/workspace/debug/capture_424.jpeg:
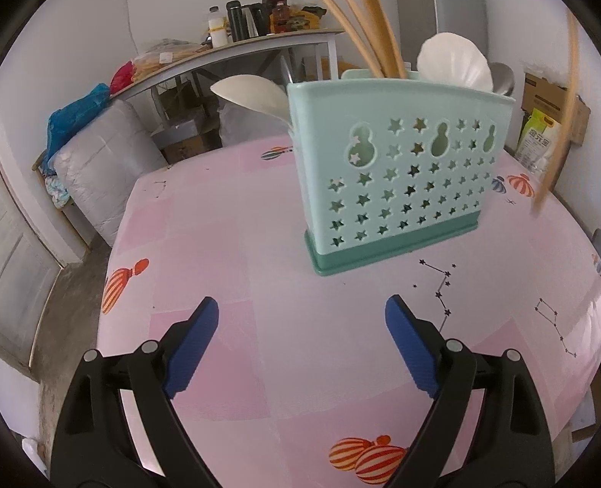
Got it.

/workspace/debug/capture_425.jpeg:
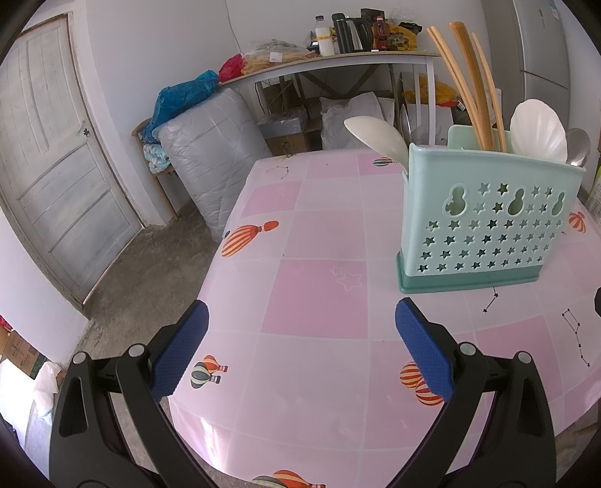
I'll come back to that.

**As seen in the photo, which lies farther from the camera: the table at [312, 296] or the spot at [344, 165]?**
spot at [344, 165]

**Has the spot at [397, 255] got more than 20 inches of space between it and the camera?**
no

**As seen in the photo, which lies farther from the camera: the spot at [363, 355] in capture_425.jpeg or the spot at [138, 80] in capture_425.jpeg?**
spot at [138, 80] in capture_425.jpeg

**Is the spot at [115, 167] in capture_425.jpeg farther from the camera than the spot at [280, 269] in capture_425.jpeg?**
yes

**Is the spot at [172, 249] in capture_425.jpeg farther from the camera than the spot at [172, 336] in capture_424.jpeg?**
yes

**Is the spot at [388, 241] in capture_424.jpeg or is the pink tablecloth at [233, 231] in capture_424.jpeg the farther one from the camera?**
pink tablecloth at [233, 231] in capture_424.jpeg

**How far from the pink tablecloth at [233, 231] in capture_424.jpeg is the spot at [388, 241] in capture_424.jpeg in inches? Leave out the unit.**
5.9

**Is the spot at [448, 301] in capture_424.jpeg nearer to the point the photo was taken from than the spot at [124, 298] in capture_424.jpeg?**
yes

